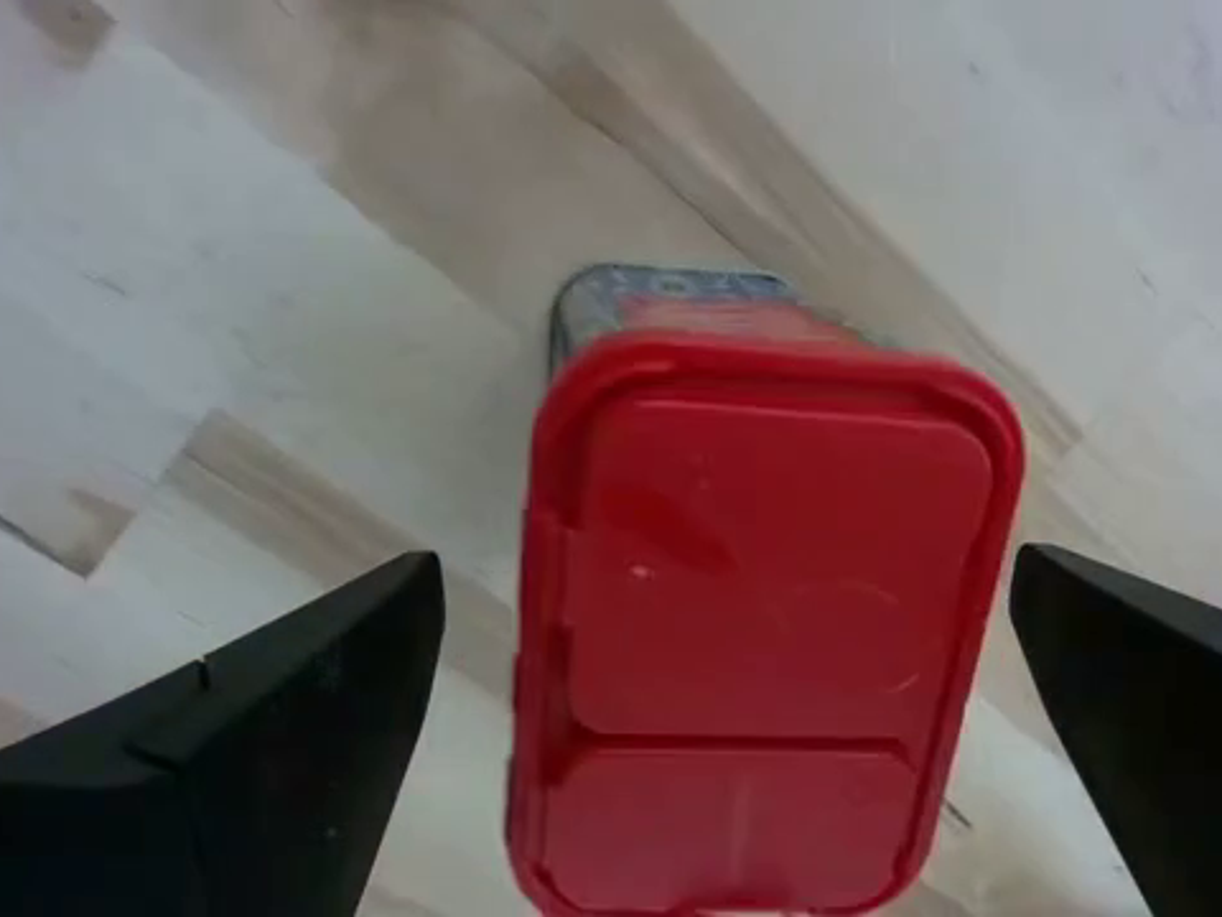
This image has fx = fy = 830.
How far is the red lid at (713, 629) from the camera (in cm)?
8.1
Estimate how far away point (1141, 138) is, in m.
0.149
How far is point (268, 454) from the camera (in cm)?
15.0
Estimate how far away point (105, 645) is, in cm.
15.7
